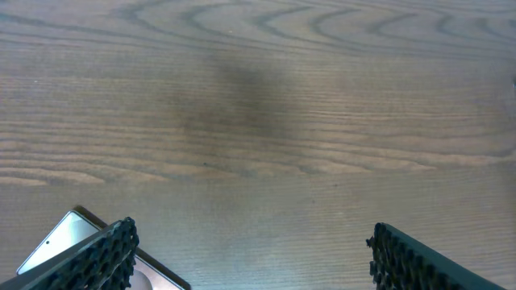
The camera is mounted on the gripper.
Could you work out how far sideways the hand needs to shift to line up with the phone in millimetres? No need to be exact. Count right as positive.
-113
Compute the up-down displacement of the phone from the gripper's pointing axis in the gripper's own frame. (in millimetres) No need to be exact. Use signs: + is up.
-176
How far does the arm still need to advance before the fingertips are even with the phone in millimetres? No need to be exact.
115
